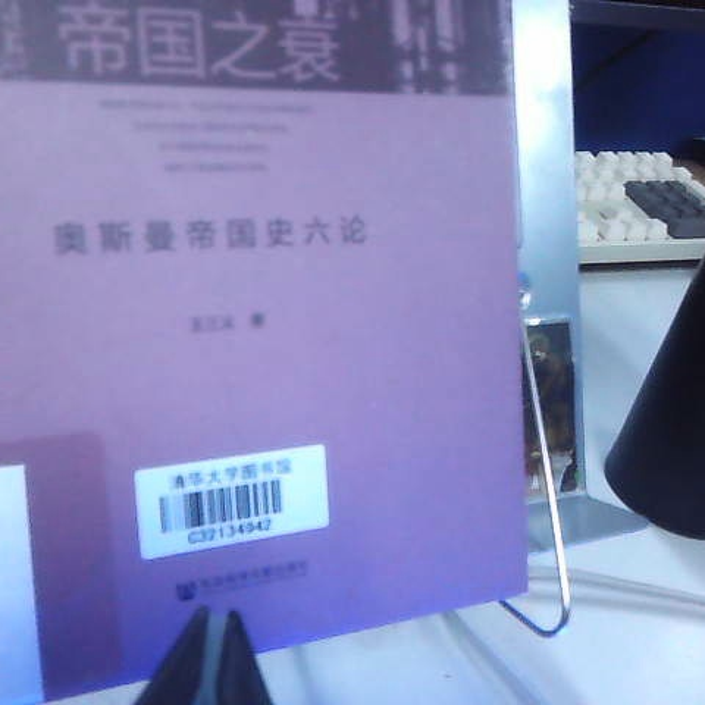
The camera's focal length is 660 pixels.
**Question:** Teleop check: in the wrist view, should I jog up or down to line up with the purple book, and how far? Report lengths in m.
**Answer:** Target offset 0.032 meters up.

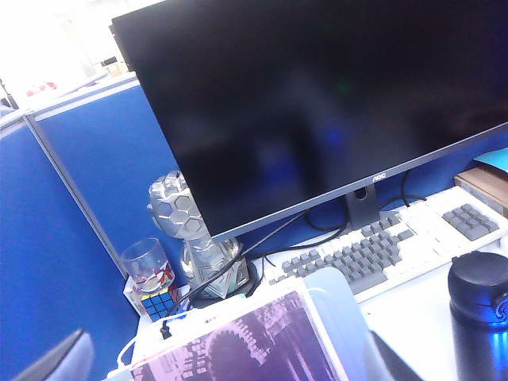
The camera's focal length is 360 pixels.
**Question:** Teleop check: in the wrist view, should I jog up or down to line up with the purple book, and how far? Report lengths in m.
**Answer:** Target offset 0.171 meters down.

